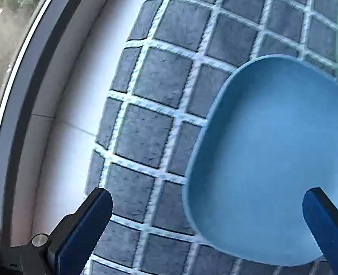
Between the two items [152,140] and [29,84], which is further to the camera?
[29,84]

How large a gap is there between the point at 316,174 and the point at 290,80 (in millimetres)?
80

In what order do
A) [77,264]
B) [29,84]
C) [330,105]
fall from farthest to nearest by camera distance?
[29,84], [330,105], [77,264]

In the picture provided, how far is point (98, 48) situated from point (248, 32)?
659 millimetres

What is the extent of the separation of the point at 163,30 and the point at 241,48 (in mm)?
62

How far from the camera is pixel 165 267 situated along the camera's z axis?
6.71 inches

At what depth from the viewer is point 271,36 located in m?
0.165

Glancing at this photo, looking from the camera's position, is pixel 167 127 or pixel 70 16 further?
pixel 70 16

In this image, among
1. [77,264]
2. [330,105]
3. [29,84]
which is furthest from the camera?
[29,84]

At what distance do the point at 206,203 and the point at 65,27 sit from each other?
0.684 m

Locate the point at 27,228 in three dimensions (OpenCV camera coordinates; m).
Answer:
(-0.563, 0.355, 0.741)

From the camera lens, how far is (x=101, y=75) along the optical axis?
28.12 inches

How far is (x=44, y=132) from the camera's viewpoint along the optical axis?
72.5 cm

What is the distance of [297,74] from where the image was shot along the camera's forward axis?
0.487 feet

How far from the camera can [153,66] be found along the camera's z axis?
166mm

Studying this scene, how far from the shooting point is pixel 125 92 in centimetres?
16.8

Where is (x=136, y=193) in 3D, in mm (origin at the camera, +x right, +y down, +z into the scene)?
(-25, 41, 169)

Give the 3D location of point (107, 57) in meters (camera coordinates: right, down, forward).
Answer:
(-0.204, -0.254, 0.711)

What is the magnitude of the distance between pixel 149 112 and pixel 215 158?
0.057m

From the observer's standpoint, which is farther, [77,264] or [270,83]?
[270,83]

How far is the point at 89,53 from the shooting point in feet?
2.353

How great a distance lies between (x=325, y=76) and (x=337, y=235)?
0.405 feet

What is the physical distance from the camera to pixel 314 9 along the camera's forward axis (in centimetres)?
16.2
